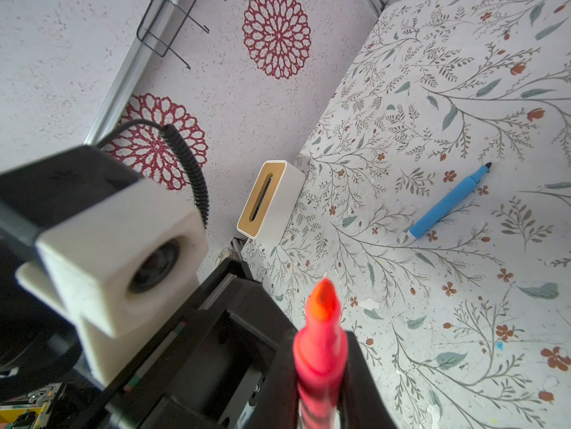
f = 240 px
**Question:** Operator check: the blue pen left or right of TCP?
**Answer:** right

